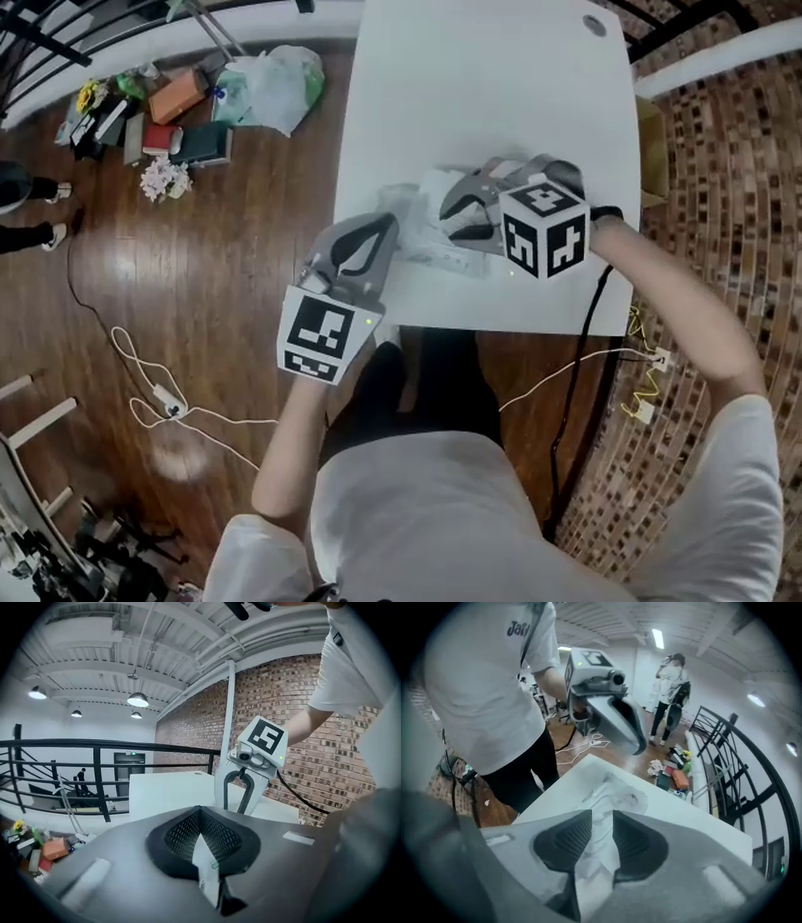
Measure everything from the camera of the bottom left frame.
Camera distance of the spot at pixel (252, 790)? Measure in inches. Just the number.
6.3

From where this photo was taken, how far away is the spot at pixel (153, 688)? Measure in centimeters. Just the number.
278.8

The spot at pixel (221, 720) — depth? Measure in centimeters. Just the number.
153.6

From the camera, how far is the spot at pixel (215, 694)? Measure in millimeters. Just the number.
1627

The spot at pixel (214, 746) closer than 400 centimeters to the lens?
yes

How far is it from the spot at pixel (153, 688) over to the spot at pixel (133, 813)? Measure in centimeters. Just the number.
412.0

